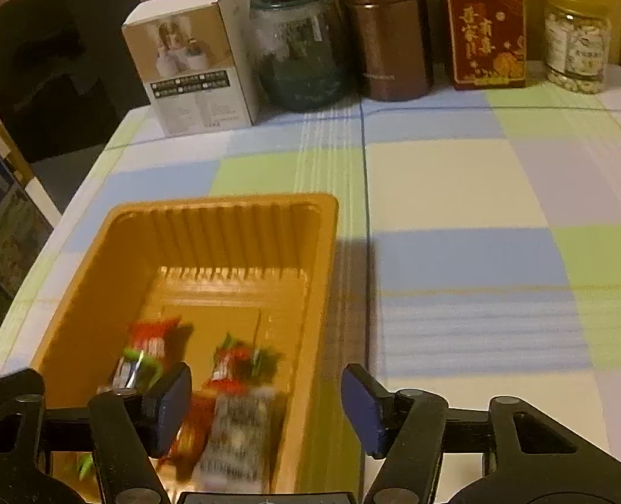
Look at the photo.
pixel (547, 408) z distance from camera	26 centimetres
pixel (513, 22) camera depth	46 centimetres
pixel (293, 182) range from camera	47 centimetres
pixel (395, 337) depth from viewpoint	32 centimetres
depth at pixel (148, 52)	49 centimetres
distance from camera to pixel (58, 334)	29 centimetres
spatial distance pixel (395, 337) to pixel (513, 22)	43 centimetres
